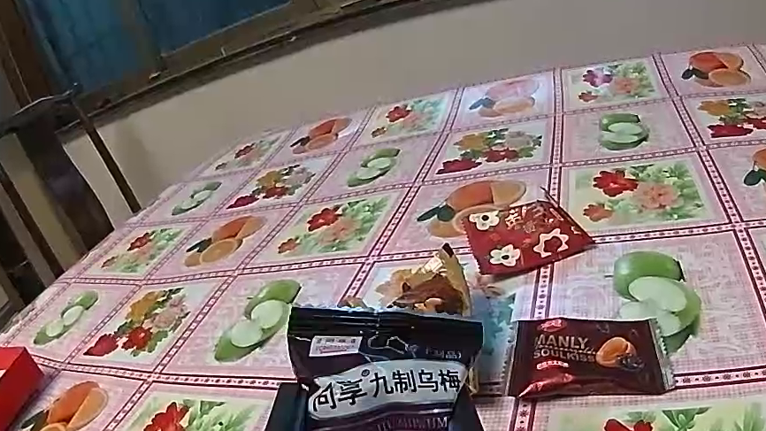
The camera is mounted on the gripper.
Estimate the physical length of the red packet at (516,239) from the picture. About 68 millimetres.
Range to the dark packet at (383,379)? About 113 millimetres.
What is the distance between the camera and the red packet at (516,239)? About 320 millimetres.
